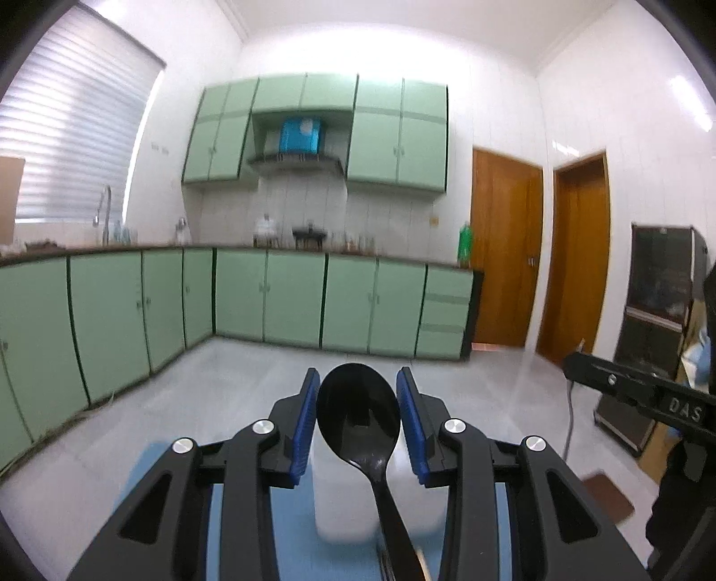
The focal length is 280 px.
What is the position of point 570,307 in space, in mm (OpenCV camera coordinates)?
(2025, 32, 2029)

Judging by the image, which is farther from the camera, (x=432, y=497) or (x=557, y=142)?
(x=557, y=142)

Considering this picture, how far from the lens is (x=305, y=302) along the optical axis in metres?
1.997

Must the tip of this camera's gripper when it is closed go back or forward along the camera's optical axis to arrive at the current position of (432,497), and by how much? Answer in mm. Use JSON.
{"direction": "forward", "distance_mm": 74}

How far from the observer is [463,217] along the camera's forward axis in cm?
232.6

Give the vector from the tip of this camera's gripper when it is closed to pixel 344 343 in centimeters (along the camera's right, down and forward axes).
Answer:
(-9.8, 26.3, 191.9)

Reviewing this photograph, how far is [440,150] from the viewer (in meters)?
1.822

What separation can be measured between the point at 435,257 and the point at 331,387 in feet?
8.010

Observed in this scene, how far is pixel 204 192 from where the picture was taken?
2.324m

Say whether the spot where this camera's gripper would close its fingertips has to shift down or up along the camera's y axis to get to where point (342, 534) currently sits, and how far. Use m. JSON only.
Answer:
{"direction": "down", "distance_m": 0.200}

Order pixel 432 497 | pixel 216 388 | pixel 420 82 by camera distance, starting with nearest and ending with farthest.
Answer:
pixel 432 497, pixel 216 388, pixel 420 82

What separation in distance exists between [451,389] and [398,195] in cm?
163.2

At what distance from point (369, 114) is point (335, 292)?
56.78 inches

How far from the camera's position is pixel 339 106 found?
1772 mm

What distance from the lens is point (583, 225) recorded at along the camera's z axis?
1836 mm

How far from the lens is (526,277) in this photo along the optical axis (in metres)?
2.409

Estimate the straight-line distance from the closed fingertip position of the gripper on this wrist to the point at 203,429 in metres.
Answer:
1.199

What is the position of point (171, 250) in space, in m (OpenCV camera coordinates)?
(-1.136, -0.324, 1.377)

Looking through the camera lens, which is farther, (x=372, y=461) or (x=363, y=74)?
(x=363, y=74)

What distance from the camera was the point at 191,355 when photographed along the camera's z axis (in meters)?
1.644

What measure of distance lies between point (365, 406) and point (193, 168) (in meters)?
2.612

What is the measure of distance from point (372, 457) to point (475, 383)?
1.885 m

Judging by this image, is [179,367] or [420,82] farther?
[420,82]

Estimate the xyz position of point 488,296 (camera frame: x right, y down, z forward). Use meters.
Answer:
(1.273, -0.072, 2.460)

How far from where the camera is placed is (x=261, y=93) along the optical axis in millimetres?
1746

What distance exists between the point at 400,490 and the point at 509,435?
1.273 metres

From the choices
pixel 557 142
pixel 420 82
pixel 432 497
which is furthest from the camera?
pixel 557 142
